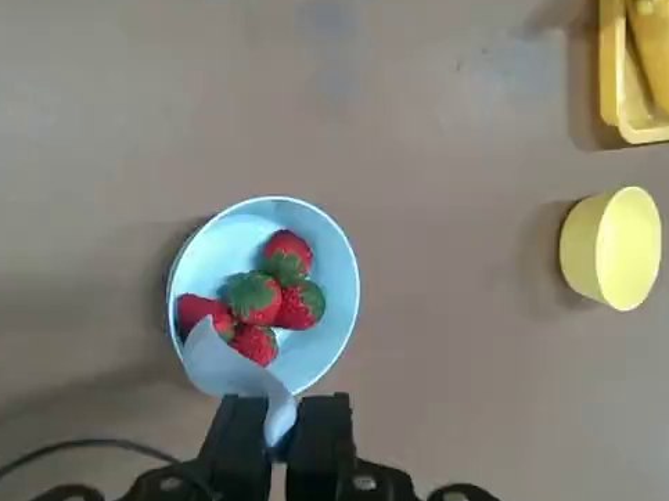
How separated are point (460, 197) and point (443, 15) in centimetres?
14.3

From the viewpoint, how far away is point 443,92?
1.401 feet

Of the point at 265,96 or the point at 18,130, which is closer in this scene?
the point at 18,130

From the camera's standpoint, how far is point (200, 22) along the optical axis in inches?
12.35

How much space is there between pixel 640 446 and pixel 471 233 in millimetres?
412

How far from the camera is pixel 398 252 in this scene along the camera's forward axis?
0.41 m

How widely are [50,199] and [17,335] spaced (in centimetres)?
7.3

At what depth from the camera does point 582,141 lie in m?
0.54

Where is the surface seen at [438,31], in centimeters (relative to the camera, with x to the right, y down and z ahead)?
(8.0, -17.1, 41.8)

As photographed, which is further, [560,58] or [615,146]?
[615,146]

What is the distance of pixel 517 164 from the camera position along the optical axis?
48.3 centimetres

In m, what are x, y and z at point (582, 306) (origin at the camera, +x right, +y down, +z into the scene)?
(0.257, 0.058, 0.560)

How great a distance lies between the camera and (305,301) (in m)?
0.33

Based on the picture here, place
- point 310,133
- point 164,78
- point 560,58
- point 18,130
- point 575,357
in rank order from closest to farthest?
point 18,130
point 164,78
point 310,133
point 560,58
point 575,357

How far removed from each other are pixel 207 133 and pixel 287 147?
56mm

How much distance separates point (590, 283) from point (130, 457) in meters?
0.41

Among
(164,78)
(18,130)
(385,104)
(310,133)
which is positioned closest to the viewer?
(18,130)

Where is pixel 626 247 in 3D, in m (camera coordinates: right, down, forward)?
(0.297, -0.004, 0.550)

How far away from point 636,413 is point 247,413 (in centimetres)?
65.6

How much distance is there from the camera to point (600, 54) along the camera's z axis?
532 mm

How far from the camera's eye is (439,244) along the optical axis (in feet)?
1.44

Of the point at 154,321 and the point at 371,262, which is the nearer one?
the point at 154,321

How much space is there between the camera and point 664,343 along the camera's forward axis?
66.8 cm
